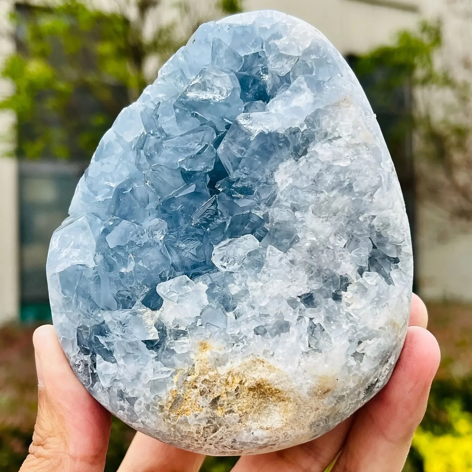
[request] Give me the width of the celestite crystal egg, please.
[reply] 8.9 cm
[request] Tell me the distance from the viewpoint to the celestite crystal egg.
[reply] 18.0 cm
